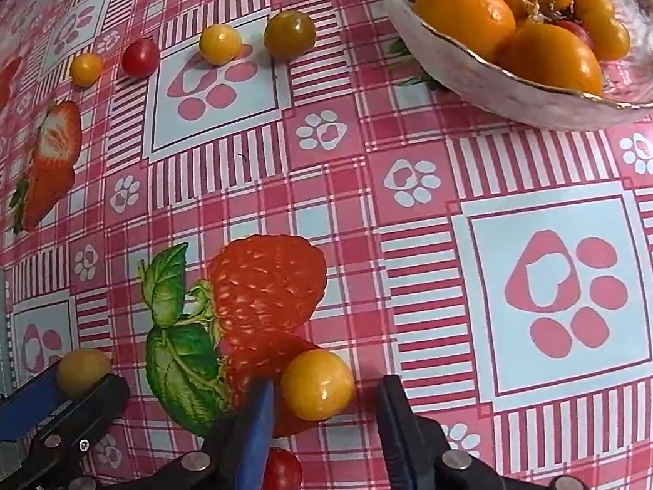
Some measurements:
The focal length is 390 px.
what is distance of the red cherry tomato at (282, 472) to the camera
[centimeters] approximately 11.9 cm
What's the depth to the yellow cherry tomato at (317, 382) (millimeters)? approximately 114 mm
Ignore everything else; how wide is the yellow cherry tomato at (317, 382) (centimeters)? approximately 2.2 cm
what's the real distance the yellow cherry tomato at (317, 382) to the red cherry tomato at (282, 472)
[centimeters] approximately 3.6 cm
